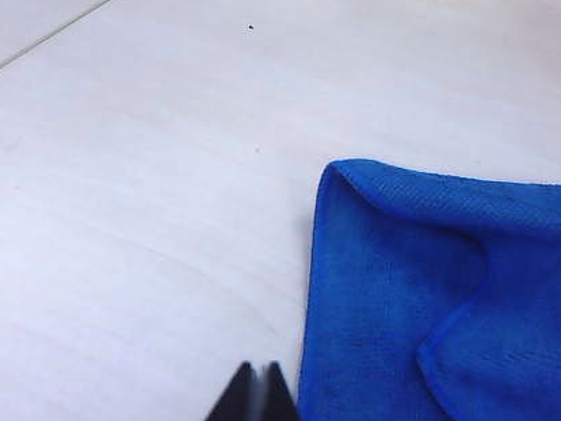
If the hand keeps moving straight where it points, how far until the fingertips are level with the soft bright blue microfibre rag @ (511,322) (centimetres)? roughly 10.0 cm
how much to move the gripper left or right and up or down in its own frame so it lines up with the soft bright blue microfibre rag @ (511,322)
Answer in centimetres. right: 8.1 cm, then down: 10.1 cm
